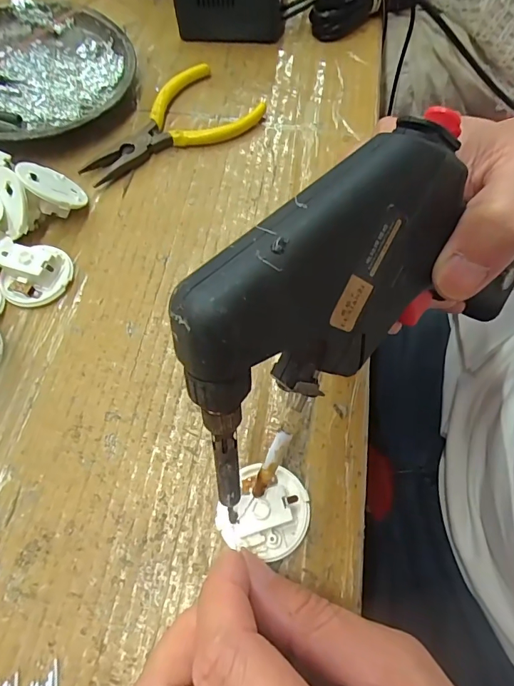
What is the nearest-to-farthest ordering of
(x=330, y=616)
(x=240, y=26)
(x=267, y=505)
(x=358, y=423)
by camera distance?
1. (x=330, y=616)
2. (x=267, y=505)
3. (x=358, y=423)
4. (x=240, y=26)

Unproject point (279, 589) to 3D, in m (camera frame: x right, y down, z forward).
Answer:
(0.008, 0.090, 0.159)

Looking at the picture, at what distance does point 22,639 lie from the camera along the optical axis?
0.558 feet

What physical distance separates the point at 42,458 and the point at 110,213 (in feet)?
0.477

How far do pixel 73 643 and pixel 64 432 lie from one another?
8.5 centimetres

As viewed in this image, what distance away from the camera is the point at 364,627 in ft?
0.495

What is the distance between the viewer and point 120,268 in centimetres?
24.4

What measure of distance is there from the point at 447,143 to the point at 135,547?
0.193 m

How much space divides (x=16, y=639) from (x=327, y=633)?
0.396 feet

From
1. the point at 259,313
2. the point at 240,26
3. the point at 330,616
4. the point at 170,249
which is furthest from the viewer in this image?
the point at 240,26

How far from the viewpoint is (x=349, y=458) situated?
0.659 feet

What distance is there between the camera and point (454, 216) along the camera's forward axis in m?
0.153

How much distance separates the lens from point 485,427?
325mm

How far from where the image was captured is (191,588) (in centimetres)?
17.8

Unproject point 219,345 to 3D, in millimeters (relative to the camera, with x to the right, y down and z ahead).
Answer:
(-10, 1, 110)

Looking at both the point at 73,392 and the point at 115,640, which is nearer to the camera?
the point at 115,640

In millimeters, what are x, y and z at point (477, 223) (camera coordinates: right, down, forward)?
(76, -41, 147)

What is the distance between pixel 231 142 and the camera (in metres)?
0.284

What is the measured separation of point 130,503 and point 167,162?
0.680 feet

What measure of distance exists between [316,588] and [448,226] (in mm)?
150

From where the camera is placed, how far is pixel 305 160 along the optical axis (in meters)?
0.280

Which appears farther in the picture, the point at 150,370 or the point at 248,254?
the point at 150,370
